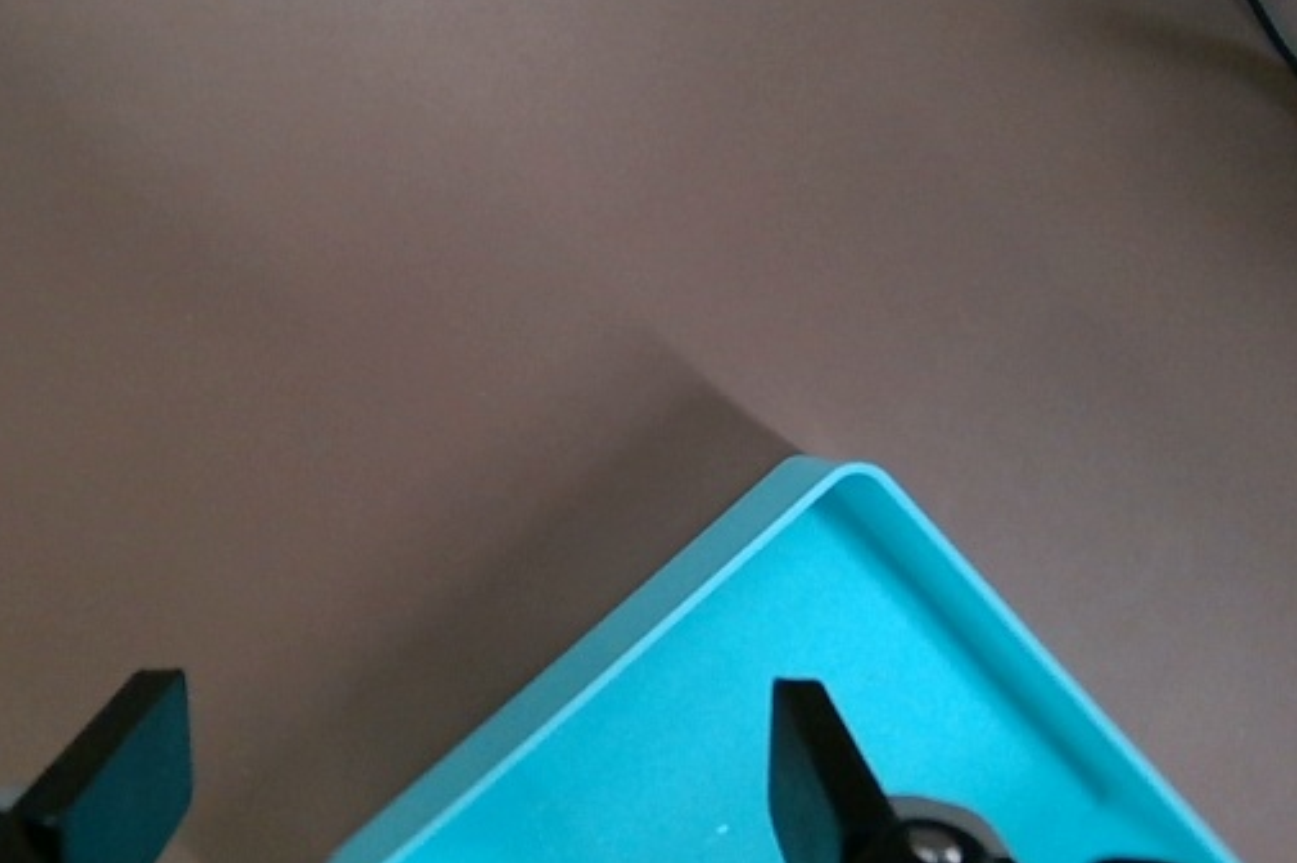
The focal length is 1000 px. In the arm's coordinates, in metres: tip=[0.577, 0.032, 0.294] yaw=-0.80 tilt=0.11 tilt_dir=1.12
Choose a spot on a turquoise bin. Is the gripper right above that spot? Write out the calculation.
Turquoise bin: pixel (594, 820)
Going straight down, the gripper lands at: (548, 458)
Offset right in the image ≈ 0.020 m
Offset up in the image ≈ -0.172 m
Image right, in the arm's axes = (cos(yaw), sin(yaw)) = (cos(-0.80), sin(-0.80)) = (0.697, -0.717)
Image up, in the arm's axes = (-sin(yaw), cos(yaw)) = (0.717, 0.697)
Move = offset right × image right + offset up × image up = 0.020 × (0.697, -0.717) + (-0.172) × (0.717, 0.697) = (-0.109, -0.134) m
Goal = tip + move = (0.577, 0.032) + (-0.109, -0.134) = (0.468, -0.102) m
Distance to move = √((-0.109)² + (-0.134)²) = 0.173 m
Lined up (within 0.02 m)? 0.173 ≥ 0.02, so no
